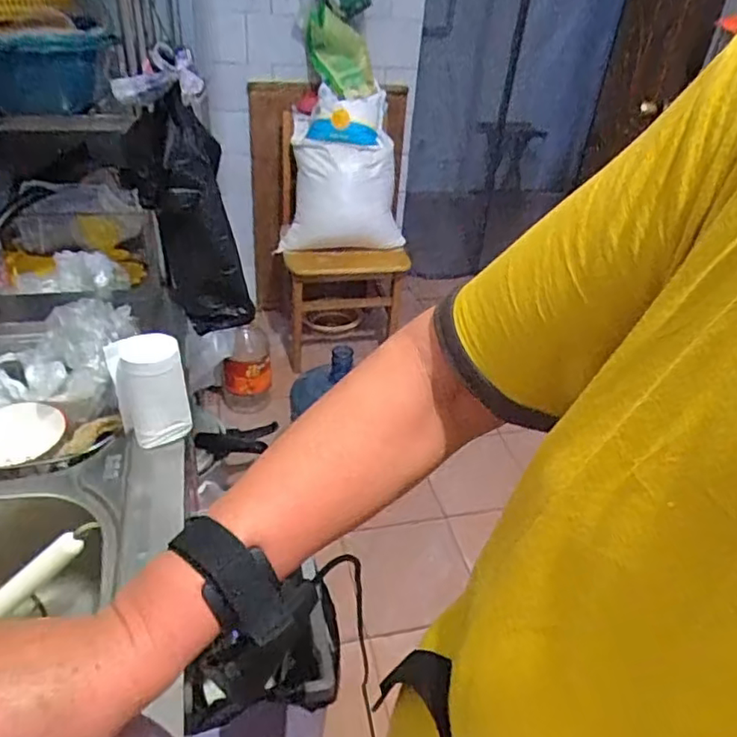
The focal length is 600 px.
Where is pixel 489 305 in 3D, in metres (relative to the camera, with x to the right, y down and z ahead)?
(0.066, -0.034, 0.323)

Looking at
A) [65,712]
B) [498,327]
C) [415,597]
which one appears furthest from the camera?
[415,597]

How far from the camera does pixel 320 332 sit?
6.991 feet

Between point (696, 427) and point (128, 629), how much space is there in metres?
0.265

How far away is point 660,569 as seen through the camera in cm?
20.6

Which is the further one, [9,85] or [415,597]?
[415,597]

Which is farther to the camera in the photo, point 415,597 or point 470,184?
point 470,184

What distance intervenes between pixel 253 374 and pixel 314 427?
1403mm

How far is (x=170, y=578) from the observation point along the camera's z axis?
0.988ft

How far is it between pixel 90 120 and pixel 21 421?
16.79 inches

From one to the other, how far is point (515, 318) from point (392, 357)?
0.083 meters

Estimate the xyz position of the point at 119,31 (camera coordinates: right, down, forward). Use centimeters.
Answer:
(-34.1, -46.1, 82.0)

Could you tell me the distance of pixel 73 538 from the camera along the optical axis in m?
0.644

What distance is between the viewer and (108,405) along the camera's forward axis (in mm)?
827

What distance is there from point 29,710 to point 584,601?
0.755 feet

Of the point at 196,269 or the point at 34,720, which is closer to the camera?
the point at 34,720

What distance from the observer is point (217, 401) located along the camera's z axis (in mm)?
1734

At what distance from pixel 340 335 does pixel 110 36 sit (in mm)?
1369

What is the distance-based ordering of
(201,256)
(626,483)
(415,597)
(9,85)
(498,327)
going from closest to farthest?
(626,483), (498,327), (9,85), (201,256), (415,597)

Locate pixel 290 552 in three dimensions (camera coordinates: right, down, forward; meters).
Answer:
(-0.042, 0.098, 0.318)

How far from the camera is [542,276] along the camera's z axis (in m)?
0.291

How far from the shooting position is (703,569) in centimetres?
19.1

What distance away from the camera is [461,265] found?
2.767 metres
